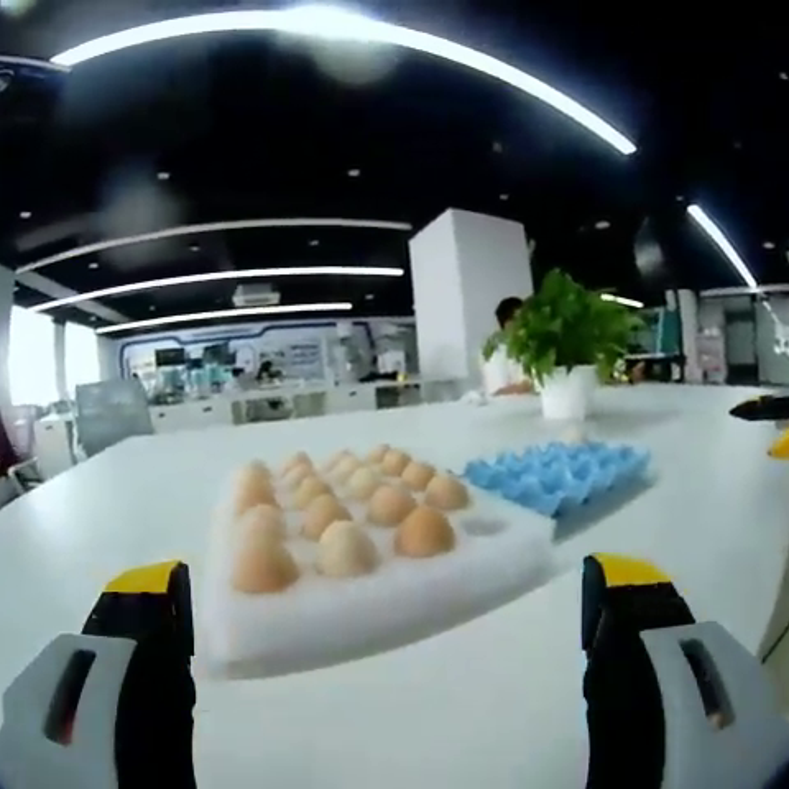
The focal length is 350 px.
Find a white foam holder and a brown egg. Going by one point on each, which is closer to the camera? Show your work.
White foam holder: pixel (322, 623), depth ≈ 16.2 cm
Brown egg: pixel (424, 535), depth ≈ 20.9 cm
Compare the depths: 16.2 < 20.9
Answer: white foam holder
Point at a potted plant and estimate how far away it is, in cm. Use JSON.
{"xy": [567, 336], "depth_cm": 68.7}
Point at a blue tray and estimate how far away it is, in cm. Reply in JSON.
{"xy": [553, 477], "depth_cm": 31.1}
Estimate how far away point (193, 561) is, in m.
0.253
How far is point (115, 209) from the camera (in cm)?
215.2
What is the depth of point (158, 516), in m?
0.344
